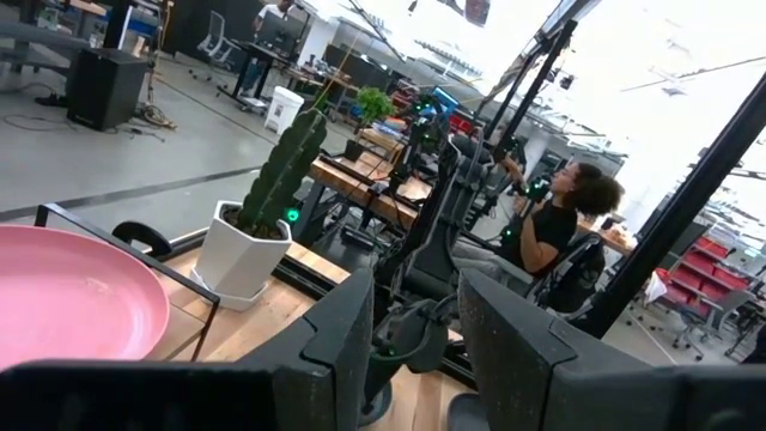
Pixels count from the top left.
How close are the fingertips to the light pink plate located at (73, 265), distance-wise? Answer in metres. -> 0.350 meters.
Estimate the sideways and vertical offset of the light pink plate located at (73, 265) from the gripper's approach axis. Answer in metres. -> Left by 0.276 meters and down by 0.093 meters.
